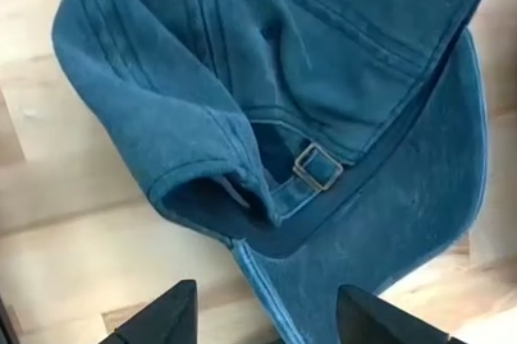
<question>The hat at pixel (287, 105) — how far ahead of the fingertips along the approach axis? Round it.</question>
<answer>12 cm.</answer>
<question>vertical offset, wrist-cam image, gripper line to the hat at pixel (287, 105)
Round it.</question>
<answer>Up 4 cm.</answer>
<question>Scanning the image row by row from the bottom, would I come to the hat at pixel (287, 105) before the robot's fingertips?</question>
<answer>No.</answer>
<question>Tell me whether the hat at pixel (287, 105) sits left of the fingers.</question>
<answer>No.</answer>
